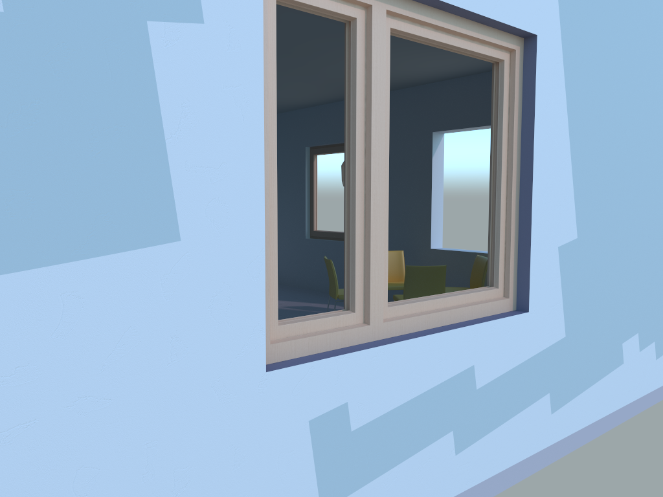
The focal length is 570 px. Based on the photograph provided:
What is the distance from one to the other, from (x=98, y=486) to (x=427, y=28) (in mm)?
1919

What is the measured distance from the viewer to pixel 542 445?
285 centimetres

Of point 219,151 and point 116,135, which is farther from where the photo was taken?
point 219,151

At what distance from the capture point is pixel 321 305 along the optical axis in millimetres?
6825

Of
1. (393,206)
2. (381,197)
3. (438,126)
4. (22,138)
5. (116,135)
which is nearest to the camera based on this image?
(22,138)

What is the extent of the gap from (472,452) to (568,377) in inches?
33.0

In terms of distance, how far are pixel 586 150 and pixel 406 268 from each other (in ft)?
6.77

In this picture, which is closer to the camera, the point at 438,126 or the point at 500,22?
the point at 500,22

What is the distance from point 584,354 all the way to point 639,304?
0.72 meters

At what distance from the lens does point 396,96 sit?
657 centimetres

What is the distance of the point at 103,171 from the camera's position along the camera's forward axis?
4.55 feet

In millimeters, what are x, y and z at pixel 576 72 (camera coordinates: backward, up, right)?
(-2835, 871, 1210)

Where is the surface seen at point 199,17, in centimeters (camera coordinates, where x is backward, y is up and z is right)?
(-152, 61, -35)

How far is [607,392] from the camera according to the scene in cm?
330

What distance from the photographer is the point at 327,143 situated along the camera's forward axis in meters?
7.54

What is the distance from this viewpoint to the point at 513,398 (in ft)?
8.69

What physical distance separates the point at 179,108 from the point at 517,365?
1.93 metres

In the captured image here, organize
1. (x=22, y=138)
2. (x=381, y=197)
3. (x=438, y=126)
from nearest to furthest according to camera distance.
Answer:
(x=22, y=138), (x=381, y=197), (x=438, y=126)

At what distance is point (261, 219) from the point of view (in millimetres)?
1689

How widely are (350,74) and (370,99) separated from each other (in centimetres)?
11

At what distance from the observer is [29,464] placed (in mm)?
1319

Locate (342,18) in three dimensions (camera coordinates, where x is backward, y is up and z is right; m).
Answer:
(-1.99, 0.80, 0.04)
